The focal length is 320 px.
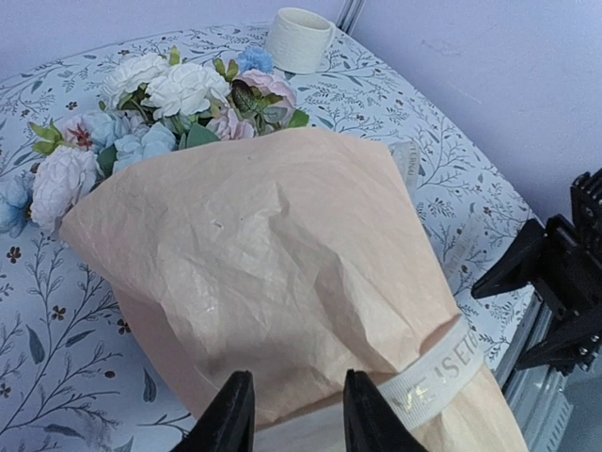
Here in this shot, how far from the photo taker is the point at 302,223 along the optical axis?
12.6 centimetres

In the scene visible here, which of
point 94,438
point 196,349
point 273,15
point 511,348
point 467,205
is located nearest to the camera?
point 196,349

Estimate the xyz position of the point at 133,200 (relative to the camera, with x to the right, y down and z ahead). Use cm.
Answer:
(-7.6, -1.0, 13.4)

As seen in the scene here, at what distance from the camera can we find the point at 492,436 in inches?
4.04

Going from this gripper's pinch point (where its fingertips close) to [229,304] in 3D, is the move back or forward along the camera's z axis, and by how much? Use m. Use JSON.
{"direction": "forward", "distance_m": 0.028}

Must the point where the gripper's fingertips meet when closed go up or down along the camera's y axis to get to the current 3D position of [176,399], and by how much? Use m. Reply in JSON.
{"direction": "down", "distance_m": 0.083}

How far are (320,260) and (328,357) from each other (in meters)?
0.037

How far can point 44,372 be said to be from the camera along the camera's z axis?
0.180 metres

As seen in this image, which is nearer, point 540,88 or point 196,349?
point 196,349

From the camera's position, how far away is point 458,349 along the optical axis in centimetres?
11.2

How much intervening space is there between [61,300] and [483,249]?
1.617 ft

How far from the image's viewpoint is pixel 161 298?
0.391ft

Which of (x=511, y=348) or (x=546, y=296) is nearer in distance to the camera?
(x=546, y=296)

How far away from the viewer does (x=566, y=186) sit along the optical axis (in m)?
0.474

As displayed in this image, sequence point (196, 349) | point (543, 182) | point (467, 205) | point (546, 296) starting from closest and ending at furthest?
point (196, 349) < point (546, 296) < point (467, 205) < point (543, 182)

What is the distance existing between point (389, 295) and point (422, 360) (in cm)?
2.9

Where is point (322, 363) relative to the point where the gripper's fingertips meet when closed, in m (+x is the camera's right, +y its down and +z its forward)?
(0.009, 0.001, 0.019)

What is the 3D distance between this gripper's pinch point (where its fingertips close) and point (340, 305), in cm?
3.4

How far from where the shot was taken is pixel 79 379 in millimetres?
188

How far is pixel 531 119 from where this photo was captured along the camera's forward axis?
486mm

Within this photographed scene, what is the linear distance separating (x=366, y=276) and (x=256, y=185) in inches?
2.31

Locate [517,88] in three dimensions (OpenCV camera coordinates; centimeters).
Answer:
(42.6, -25.8, 48.4)

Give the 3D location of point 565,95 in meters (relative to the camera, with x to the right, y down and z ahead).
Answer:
(0.490, -0.232, 0.412)

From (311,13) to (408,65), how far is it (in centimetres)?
29.6

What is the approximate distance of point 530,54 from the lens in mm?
432

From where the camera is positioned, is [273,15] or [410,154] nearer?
[410,154]

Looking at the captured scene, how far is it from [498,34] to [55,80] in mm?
764
